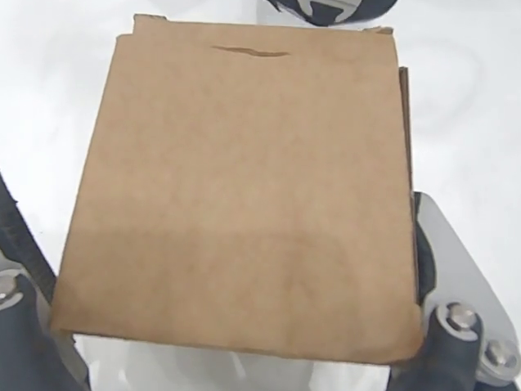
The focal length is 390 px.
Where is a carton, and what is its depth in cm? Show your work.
Position in the image: (257, 126)
Endpoints: (82, 178), (410, 199)
Span in pixels = sqrt((410 - 82)**2 + (199 - 178)**2) = 329 px
True span ~ 8.4 cm
Distance from the camera = focal length * true span / span in pixels = 390 * 8.4 / 329 = 10.0 cm
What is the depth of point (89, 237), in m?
0.092
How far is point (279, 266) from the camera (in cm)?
9.0
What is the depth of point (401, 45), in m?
0.217
